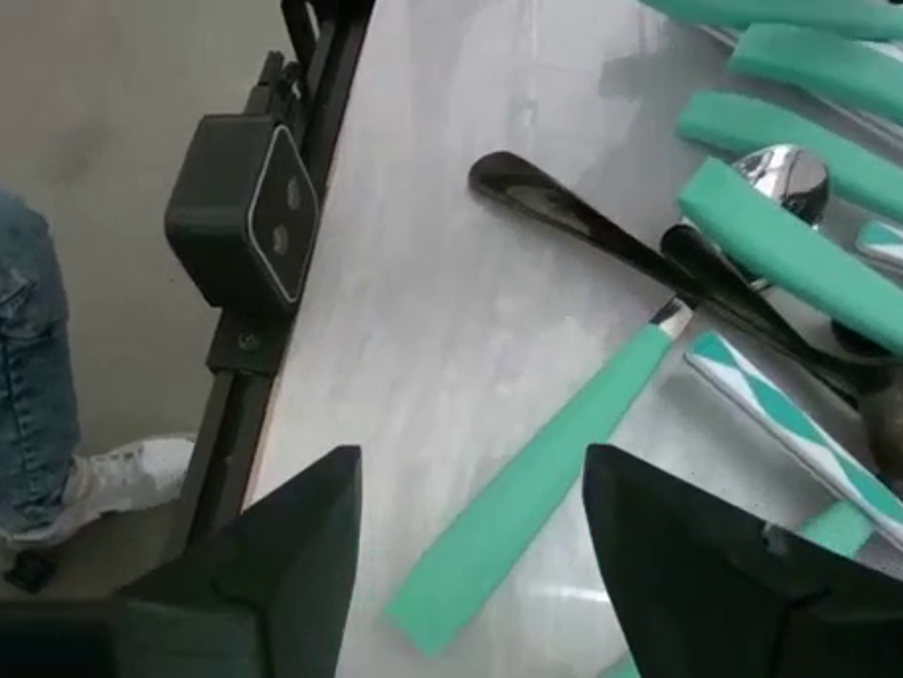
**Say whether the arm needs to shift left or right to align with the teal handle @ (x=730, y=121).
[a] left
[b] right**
b

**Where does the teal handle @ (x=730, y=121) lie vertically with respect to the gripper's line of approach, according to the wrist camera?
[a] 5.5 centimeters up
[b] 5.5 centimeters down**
a

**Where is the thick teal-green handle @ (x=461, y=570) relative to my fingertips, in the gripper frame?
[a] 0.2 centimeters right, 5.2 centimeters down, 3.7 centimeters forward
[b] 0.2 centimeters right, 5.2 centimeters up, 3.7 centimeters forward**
a

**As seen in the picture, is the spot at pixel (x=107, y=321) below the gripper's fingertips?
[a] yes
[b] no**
b

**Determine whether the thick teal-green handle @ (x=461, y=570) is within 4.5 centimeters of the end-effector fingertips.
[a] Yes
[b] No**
b

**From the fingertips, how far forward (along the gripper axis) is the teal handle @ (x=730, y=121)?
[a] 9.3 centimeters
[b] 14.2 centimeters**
b

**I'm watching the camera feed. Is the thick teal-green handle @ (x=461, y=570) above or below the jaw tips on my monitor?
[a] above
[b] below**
b

